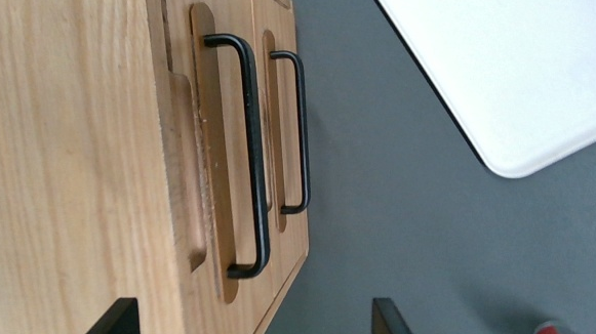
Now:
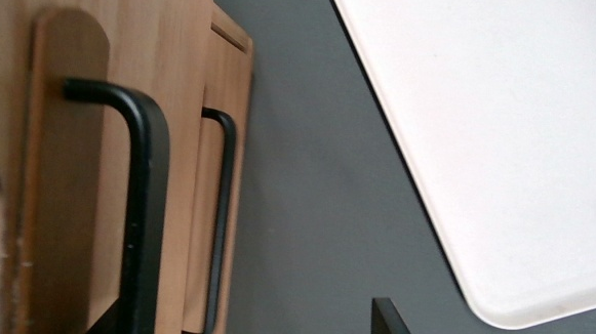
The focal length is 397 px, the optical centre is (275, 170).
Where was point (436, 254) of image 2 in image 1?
[456, 133]
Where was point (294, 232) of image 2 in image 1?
[347, 139]
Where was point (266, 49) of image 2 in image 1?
[302, 5]
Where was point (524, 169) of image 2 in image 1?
[514, 56]
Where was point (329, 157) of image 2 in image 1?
[364, 77]
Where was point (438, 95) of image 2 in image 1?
[440, 13]
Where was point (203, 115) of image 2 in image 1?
[276, 57]
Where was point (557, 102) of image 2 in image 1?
out of view
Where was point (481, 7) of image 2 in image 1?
out of view
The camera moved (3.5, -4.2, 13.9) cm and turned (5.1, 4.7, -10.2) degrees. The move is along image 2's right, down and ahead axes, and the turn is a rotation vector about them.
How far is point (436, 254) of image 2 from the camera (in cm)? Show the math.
Match in image 1: (456, 133)
Lens distortion: small
Without the rotation = (456, 133) rotated by (-5.1, -4.7, 10.2) degrees = (418, 198)
Disparity in y = 198 - 254 = -56 px
Pixels from centre = 198 - 170 = 28 px
Depth = (focal length * move down - pixels from centre * move ahead) / disparity = (397 * (-4.2) - 28 * 13.9) / (-56) = (-1667.4 - 389.2) / (-56) = -2056.6 / (-56) = 36.7 cm
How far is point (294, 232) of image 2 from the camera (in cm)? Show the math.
Match in image 1: (347, 139)
Lens distortion: small
Without the rotation = (347, 139) rotated by (-5.1, -4.7, 10.2) degrees = (315, 185)
Disparity in y = 185 - 232 = -47 px
Pixels from centre = 185 - 170 = 15 px
Depth = (focal length * move down - pixels from centre * move ahead) / disparity = (397 * (-4.2) - 15 * 13.9) / (-47) = (-1667.4 - 208.5) / (-47) = -1875.9 / (-47) = 39.9 cm
